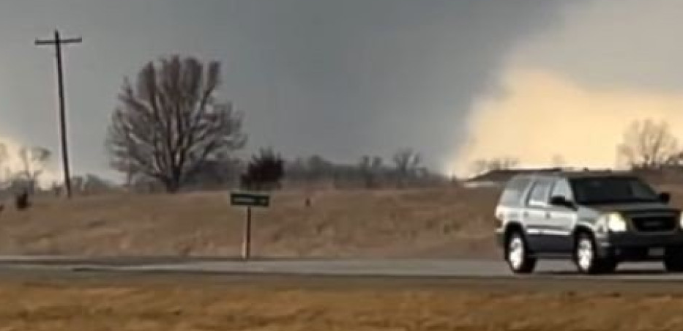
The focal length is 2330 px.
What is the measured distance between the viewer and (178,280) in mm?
39473

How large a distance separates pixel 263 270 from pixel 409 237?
27715 millimetres

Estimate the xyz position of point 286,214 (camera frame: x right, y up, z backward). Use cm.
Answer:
(-186, -167, -7885)

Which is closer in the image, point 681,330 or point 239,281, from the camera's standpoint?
point 681,330

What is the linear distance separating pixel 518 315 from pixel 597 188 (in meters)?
8.71

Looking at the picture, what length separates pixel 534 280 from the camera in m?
35.3

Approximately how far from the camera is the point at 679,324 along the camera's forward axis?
2753cm

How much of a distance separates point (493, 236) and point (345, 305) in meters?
34.9

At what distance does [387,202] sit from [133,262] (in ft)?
87.6

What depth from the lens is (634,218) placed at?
3680 cm

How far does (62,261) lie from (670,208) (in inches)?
870

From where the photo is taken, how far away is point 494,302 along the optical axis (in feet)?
100

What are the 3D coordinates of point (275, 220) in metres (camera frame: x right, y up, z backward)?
(-2.20, -1.85, -77.78)

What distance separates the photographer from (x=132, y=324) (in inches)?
1283

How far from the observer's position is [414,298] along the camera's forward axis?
31812 millimetres

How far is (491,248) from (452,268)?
18.8 metres

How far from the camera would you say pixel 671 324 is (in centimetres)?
2758

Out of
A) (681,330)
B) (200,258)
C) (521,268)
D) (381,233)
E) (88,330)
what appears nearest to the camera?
(681,330)

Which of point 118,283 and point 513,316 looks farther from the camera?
point 118,283

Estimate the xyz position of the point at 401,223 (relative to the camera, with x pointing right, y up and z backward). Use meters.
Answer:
(1.92, -1.86, -74.63)

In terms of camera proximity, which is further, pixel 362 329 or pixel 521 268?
pixel 521 268

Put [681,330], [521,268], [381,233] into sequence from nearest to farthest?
[681,330] < [521,268] < [381,233]

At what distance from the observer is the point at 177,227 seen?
79031 mm
